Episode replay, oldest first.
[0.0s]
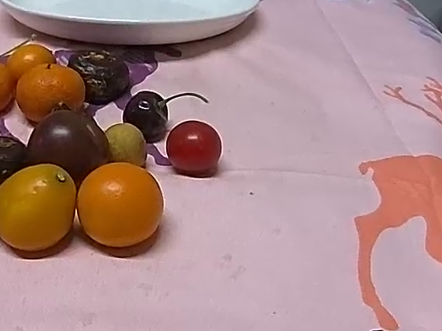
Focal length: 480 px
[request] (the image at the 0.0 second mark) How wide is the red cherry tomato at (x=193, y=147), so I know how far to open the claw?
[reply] ~3.0 cm
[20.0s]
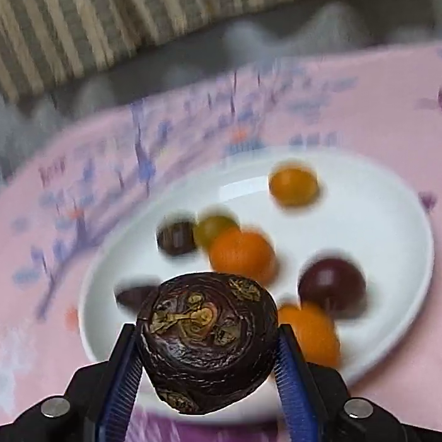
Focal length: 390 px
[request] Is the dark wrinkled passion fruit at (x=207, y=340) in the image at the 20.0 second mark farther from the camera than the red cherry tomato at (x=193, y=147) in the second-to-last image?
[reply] no
